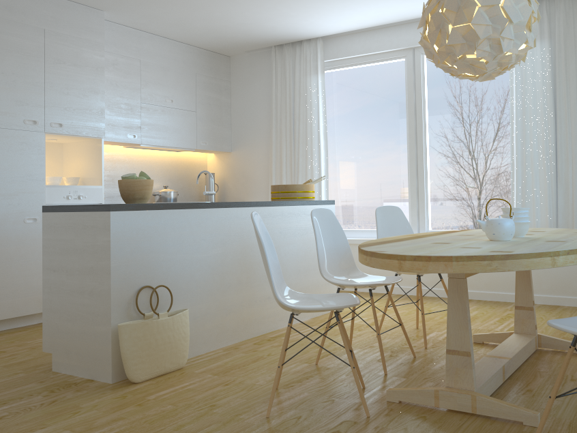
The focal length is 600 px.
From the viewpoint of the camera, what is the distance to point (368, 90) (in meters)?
6.25

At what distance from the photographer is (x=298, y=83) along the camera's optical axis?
6561 mm

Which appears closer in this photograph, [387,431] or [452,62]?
[387,431]

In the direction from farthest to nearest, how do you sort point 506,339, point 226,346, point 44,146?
point 44,146
point 226,346
point 506,339

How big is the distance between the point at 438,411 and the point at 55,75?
159 inches

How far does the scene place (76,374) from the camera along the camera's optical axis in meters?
3.45

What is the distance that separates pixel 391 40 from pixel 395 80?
41 centimetres

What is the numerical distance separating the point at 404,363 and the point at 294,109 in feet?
12.1

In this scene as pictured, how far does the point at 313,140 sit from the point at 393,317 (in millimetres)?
2333

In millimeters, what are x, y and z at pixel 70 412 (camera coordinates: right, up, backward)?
(-995, -892, -2863)

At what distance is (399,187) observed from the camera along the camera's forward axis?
6100mm

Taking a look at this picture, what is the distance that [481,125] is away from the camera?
5.60 m

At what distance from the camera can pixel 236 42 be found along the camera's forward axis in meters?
6.54

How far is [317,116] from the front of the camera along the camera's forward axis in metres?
6.48

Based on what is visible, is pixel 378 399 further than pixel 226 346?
No

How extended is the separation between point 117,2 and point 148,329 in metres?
3.18

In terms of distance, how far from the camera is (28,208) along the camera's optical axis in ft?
15.9

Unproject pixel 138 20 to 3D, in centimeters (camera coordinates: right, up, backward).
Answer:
(-143, 187, -569)

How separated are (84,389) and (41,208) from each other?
7.19ft

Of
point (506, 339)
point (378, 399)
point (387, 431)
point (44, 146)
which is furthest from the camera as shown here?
point (44, 146)

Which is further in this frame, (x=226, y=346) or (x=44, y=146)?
(x=44, y=146)

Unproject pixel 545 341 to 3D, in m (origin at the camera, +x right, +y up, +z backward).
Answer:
(1.58, -0.76, -3.70)

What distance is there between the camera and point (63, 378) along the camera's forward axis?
11.2ft
